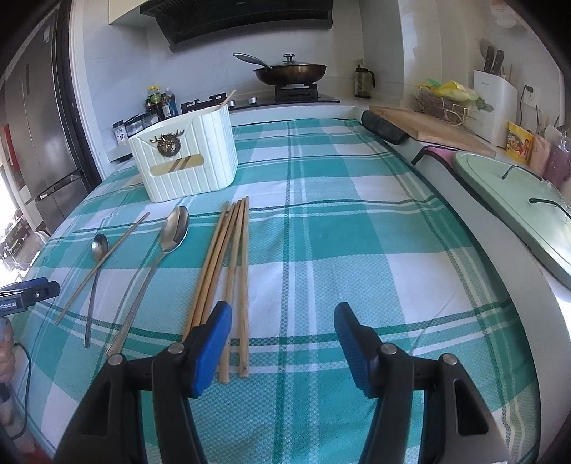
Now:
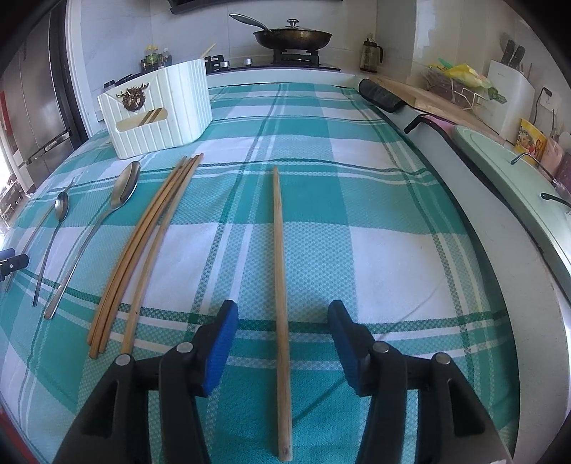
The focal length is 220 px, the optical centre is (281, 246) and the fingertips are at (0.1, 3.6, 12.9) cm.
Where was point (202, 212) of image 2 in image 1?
[264, 253]
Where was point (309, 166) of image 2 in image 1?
[342, 206]
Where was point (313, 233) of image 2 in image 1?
[361, 263]
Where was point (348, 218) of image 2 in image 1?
[383, 248]
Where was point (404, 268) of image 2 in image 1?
[430, 280]
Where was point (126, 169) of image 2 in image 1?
[173, 214]
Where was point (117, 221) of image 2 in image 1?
[176, 264]
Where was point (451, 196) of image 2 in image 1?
[456, 216]
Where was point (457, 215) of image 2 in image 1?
[463, 231]
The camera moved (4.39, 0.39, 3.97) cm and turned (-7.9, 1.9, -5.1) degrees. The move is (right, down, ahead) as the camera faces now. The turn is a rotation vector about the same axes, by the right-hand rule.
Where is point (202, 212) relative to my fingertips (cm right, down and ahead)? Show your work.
Same point in image 1: (264, 253)
Lens distortion: too large to triangulate
Estimated depth ≈ 17.8 cm
Right of the camera ≈ -6.8 cm
Down from the camera ≈ -2.9 cm
Offset = (right, down, depth) - fingertips = (-6.8, -2.9, 17.8) - (0.1, 3.6, 12.9) = (-6.9, -6.5, 4.9) cm
Between the fingers? no
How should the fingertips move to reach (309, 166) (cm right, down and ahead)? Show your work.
Same point in image 1: (342, 206)
Lens distortion: small
Corrected for the turn = (342, 206) rotated by (7.9, -1.9, 5.1) degrees = (341, 180)
Parallax in x = 341 - 309 = 32 px
Pixels from centre = 341 - 281 = 60 px
Depth = (focal length * move right - pixels from centre * move ahead) / parallax = (220 * 4.39 - 60 * 3.97) / 32 = (965.8 - 238.2) / 32 = 727.6 / 32 = 22.7 cm
Right of the camera ≈ 3.0 cm
Down from the camera ≈ -8.7 cm
Offset = (right, down, depth) - fingertips = (3.0, -8.7, 22.7) - (0.1, 3.6, 12.9) = (2.9, -12.3, 9.8) cm
Between the fingers? no
